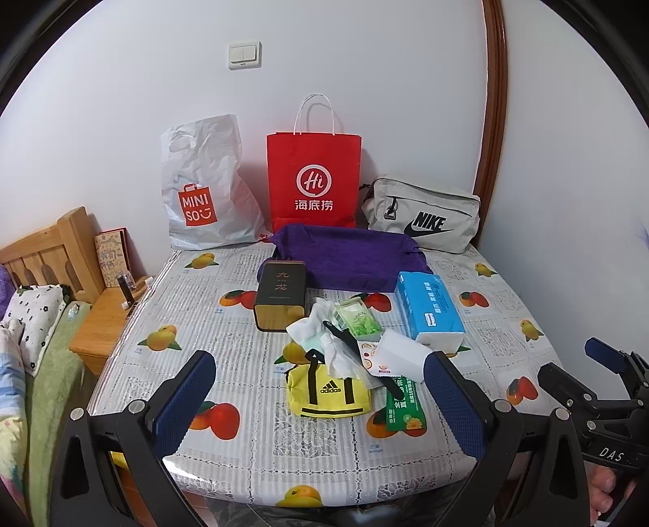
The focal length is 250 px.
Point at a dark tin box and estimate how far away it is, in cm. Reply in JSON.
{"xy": [281, 295], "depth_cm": 38.0}
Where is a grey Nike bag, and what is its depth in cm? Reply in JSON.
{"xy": [422, 221], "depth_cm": 61.5}
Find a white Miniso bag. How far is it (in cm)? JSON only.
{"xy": [203, 191], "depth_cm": 47.5}
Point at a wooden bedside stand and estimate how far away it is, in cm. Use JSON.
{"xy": [110, 312], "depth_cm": 61.3}
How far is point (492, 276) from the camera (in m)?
0.566
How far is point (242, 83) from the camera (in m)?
0.497
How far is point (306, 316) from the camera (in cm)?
38.6
